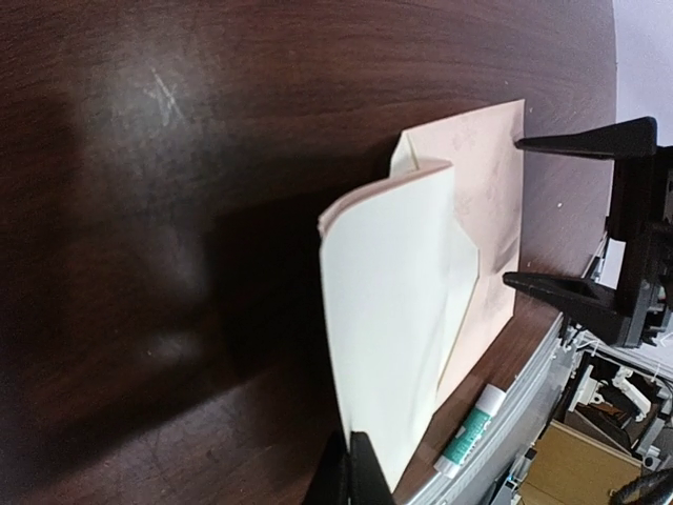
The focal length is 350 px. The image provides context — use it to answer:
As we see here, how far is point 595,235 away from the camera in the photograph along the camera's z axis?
482 millimetres

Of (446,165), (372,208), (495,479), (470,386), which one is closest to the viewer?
(372,208)

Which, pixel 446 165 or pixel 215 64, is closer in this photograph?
pixel 215 64

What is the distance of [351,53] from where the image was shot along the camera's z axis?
0.310 feet

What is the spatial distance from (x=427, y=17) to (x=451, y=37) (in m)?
0.02

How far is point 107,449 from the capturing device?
3.01 inches

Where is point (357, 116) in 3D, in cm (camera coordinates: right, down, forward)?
(0.4, -4.6, 10.4)

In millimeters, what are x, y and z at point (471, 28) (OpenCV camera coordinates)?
(57, -105, 129)

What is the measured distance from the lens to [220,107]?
7.6 centimetres

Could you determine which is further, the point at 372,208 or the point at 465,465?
the point at 465,465

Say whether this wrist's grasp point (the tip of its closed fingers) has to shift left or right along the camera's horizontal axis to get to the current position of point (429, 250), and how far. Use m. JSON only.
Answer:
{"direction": "right", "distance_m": 0.031}

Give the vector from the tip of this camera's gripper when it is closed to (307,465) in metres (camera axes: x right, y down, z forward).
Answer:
(-0.018, 0.036, 0.046)

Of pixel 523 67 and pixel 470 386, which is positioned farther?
pixel 470 386

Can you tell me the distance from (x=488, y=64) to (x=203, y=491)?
22.1cm

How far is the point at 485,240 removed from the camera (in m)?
0.18

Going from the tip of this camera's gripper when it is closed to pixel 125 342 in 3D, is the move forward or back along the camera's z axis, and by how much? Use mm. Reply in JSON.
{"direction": "back", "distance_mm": 18}

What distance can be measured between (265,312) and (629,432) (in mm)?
3744

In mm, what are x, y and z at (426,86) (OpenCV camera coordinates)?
(30, -66, 120)

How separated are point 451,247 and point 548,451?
3.00 m

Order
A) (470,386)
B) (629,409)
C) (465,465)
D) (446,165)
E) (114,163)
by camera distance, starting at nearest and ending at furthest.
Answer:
(114,163), (446,165), (470,386), (465,465), (629,409)

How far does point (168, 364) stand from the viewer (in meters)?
0.09

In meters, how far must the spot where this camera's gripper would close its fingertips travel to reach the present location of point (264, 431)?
0.04

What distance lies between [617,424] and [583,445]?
66.0 cm

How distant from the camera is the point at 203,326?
0.09m

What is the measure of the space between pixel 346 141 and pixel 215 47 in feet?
0.16

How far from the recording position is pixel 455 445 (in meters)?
0.25

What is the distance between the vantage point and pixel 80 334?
6.7 cm
